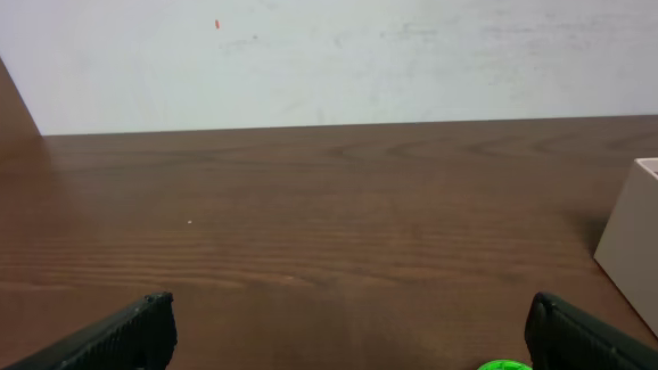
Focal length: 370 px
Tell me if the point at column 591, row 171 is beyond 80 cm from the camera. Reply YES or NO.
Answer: NO.
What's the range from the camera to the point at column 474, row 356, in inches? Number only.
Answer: 10.1
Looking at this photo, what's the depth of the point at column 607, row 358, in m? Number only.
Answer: 0.065
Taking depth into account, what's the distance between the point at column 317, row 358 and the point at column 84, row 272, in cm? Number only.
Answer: 24.5
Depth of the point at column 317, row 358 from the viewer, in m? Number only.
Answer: 0.266
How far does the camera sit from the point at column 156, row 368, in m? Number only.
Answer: 0.090
